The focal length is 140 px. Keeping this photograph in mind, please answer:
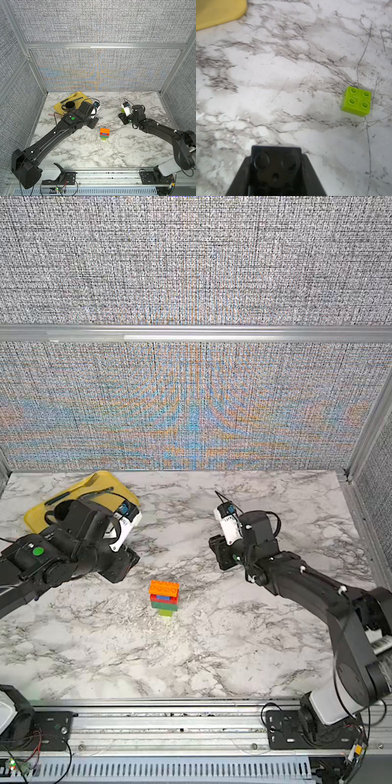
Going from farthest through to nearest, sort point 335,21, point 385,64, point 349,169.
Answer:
1. point 335,21
2. point 385,64
3. point 349,169

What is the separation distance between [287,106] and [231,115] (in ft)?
0.31

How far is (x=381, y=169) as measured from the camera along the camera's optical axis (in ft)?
0.66

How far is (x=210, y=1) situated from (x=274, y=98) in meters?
0.33

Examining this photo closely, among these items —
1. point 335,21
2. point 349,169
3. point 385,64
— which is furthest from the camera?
point 335,21

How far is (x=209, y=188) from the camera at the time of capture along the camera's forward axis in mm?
187

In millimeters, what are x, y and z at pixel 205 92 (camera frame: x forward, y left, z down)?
(239, 170, -9)

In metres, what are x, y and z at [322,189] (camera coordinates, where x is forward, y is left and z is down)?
(0.073, -0.013, 0.041)

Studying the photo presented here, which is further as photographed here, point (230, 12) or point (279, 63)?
point (230, 12)

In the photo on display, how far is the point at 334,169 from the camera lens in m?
0.20

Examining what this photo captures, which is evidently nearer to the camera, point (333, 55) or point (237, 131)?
point (237, 131)

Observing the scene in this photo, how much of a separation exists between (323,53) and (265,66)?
0.11 m

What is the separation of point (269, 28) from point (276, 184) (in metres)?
0.29

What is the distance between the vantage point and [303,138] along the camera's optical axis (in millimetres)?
212

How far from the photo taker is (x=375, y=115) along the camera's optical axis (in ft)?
0.74

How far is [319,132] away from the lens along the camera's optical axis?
0.708ft

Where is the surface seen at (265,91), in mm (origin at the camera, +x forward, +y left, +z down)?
(240, 52, -12)

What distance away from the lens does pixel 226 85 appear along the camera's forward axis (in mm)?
244

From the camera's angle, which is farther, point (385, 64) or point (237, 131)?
point (385, 64)

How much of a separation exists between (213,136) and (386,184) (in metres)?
0.25

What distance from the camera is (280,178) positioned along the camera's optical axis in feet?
0.27

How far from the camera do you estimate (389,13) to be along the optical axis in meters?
0.30

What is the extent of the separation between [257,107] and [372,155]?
0.576ft
